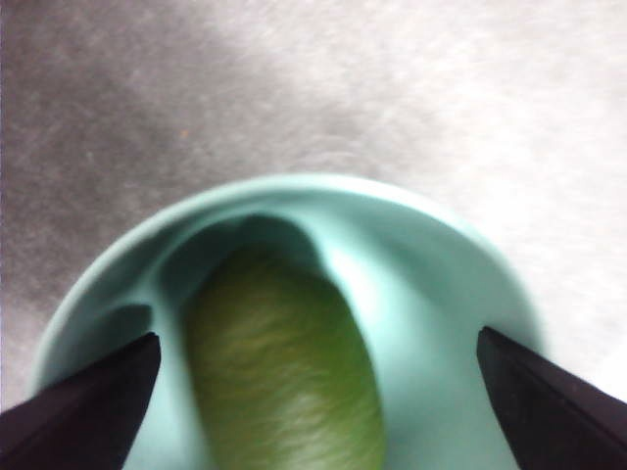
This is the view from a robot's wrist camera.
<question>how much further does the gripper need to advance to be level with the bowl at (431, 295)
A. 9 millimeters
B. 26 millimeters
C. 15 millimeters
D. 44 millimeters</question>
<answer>B</answer>
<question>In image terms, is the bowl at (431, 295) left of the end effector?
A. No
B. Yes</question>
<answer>A</answer>
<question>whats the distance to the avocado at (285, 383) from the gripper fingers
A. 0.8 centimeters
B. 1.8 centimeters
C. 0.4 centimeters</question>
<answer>B</answer>
